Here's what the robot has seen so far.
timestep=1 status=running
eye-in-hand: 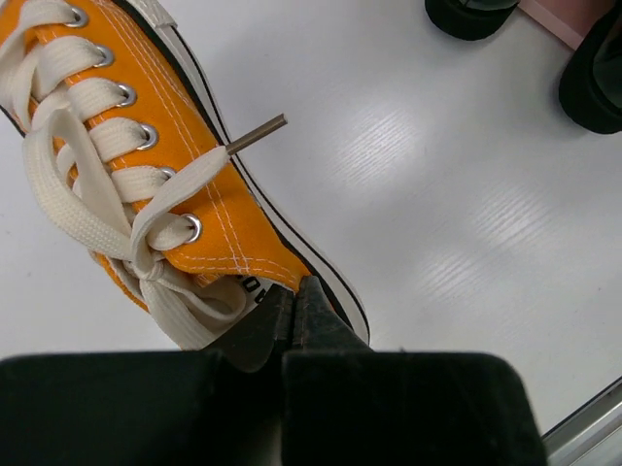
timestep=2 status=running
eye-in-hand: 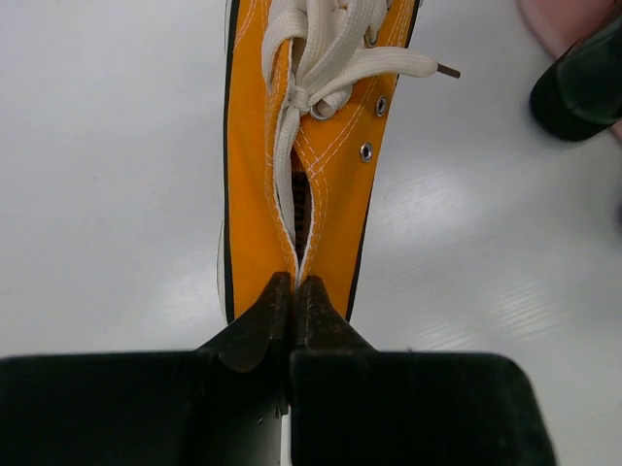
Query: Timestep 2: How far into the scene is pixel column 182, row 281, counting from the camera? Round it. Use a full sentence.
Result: The camera sees pixel column 182, row 281 at a depth of 37 cm.
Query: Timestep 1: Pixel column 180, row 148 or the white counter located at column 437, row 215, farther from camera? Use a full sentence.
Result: Of the pair pixel column 180, row 148 and the white counter located at column 437, row 215, the one farther out is the white counter located at column 437, row 215.
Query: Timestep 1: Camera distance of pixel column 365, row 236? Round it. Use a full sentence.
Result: The depth at pixel column 365, row 236 is 35 cm.
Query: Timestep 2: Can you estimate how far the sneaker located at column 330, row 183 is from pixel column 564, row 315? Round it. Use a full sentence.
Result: Going straight from pixel column 564, row 315 to the sneaker located at column 330, row 183 covers 34 cm.
